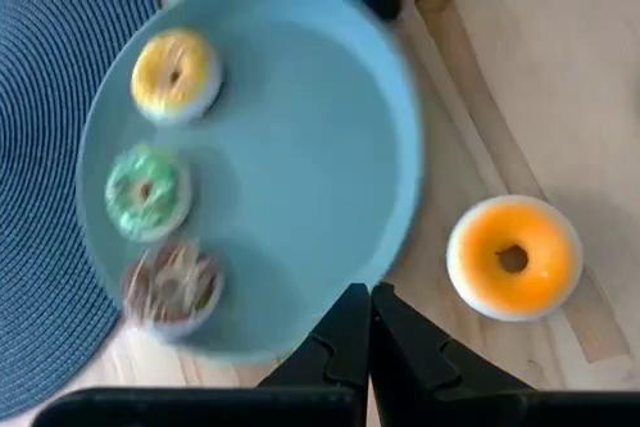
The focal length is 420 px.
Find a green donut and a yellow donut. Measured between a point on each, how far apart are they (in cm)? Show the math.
Green donut: at (148, 184), depth ≈ 21.7 cm
Yellow donut: at (513, 226), depth ≈ 15.9 cm
Offset in the image plane ≈ 16.8 cm
Depth offset = 21.7 − 15.9 = 5.8 cm
Straight-line distance = √(offset in the image plane² + depth offset²) = √(16.8² + 5.8²) = 17.8 cm
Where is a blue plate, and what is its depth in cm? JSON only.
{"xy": [299, 149], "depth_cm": 20.9}
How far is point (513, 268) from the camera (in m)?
0.16
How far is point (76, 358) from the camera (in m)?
0.25
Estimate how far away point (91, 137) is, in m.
0.24
